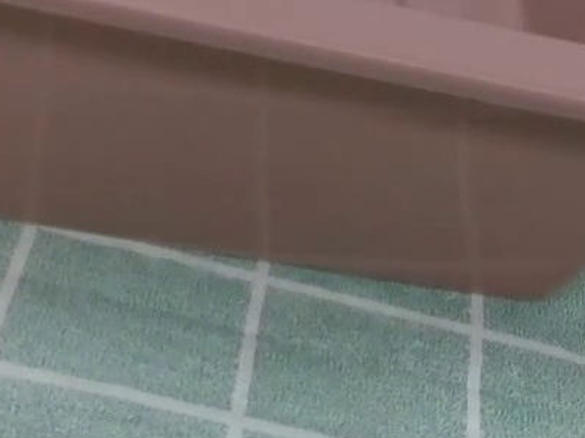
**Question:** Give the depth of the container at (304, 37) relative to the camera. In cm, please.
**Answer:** ~19.4cm.

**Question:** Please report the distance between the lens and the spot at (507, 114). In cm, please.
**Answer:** ~21.7cm.

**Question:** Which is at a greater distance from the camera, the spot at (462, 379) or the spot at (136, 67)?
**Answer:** The spot at (462, 379).

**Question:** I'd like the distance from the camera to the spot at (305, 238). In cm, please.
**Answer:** ~26.7cm.

